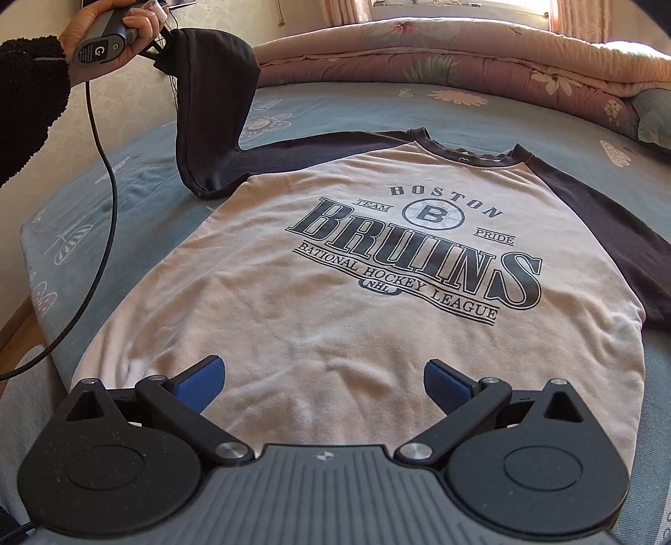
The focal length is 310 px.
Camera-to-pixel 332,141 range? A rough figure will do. 45cm
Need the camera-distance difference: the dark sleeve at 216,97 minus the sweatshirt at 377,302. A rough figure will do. 11cm
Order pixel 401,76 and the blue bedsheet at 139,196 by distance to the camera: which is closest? The blue bedsheet at 139,196
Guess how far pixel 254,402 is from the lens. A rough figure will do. 18cm
